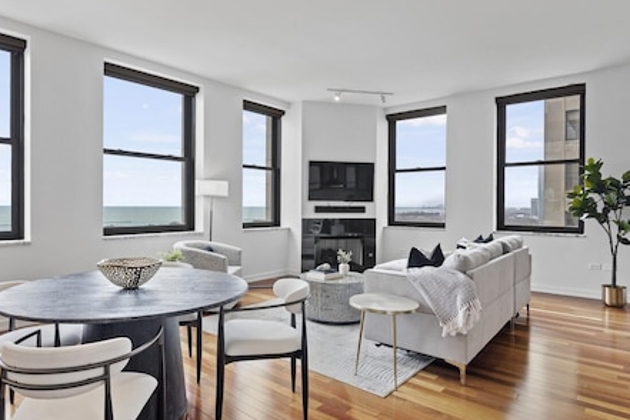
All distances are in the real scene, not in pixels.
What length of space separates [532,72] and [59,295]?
572cm

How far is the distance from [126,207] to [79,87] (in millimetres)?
1410

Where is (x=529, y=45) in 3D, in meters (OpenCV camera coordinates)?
(2.21, -1.71, 4.64)

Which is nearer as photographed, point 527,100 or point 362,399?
point 362,399

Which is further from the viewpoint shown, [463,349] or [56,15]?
[56,15]

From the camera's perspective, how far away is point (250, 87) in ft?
20.0

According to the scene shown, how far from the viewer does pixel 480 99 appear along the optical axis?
20.9ft

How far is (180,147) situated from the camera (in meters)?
5.48

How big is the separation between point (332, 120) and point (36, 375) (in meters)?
6.16

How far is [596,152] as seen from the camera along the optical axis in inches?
220

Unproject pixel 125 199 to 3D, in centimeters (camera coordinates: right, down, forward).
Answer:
(-227, -13, 484)

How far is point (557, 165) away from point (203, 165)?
15.6ft

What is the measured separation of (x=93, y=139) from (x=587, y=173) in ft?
18.3

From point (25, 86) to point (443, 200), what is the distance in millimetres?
5777

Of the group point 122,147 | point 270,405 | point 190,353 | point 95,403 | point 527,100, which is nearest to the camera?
point 95,403

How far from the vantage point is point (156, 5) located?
355 centimetres

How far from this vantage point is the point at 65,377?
1284 millimetres

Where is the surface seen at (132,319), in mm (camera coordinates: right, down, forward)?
(-719, 429, 1580)

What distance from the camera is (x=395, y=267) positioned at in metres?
3.39

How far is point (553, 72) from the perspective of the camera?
218 inches

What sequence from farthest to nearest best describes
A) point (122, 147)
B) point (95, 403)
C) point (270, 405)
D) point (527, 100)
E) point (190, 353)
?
point (527, 100)
point (122, 147)
point (190, 353)
point (270, 405)
point (95, 403)

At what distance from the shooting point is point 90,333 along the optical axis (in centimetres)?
194

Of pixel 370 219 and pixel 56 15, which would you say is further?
pixel 370 219
